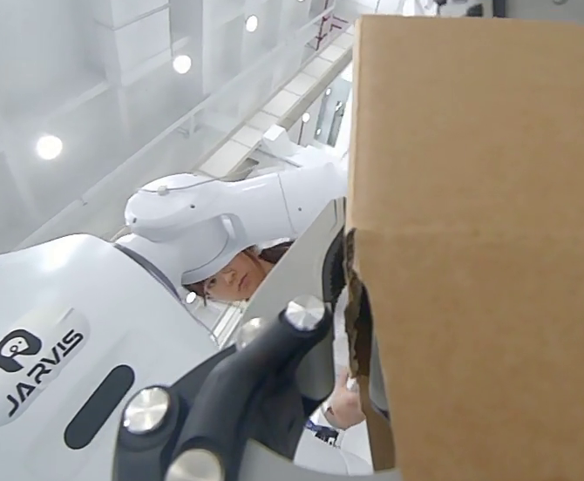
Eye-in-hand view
What is the direct line distance between the point at column 263, row 215 and the carton at column 563, row 275 (meters)? -> 0.50
how far between the point at column 133, row 37 and the point at column 553, row 328
(in meters) -> 5.40
Give the depth of the point at column 553, row 328 relative to the camera. (in meters) -> 0.06
What's the spatial distance between the point at column 235, row 98 and the point at column 171, row 143 (meters)? -> 1.24
For this image, determine the depth of the carton at column 563, row 275. (in meters) -> 0.06
Which is closest to the camera between the point at column 263, row 215 and the point at column 252, row 46? -> point at column 263, row 215
Give the depth of the point at column 235, row 98 relative to the camera. (in meters) -> 6.11
Is the point at column 286, row 110 set back farther from the camera than the point at column 133, row 37? Return a boolean. -> True
